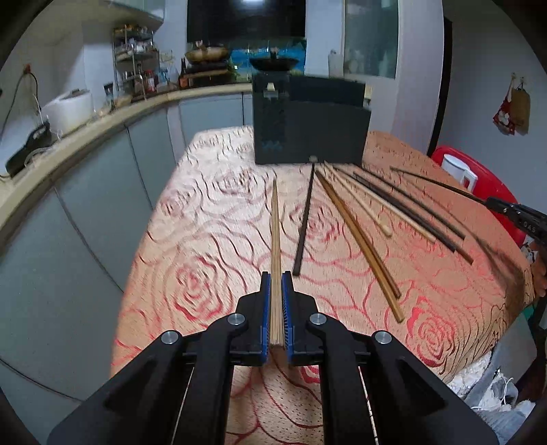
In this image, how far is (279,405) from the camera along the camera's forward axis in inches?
4.08

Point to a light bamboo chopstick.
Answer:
[275,233]

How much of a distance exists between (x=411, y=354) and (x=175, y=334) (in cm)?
8.8

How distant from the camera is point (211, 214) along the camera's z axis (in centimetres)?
25.9

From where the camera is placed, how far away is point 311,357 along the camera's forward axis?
6.4cm

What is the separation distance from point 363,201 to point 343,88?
0.223 m

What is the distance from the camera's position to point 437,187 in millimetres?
339

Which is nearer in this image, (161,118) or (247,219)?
(247,219)

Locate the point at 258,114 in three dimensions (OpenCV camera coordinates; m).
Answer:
(-0.023, -0.179, 0.303)

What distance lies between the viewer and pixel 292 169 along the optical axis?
35.1 cm

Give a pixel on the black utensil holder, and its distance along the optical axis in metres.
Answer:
(309,120), 0.313 metres

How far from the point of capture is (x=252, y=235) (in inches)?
9.07

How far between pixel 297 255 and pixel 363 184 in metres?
0.194

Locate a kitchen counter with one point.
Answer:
[95,132]

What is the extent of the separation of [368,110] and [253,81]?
20.5 cm

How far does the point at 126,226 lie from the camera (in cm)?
65.9

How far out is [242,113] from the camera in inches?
41.34

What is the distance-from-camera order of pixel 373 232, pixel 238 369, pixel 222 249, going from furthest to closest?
pixel 373 232
pixel 222 249
pixel 238 369

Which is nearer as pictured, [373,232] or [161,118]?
[373,232]

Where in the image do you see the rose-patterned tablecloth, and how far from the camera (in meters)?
(205,246), 0.216 meters

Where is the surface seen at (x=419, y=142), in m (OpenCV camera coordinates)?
(0.846, -0.487, 0.923)
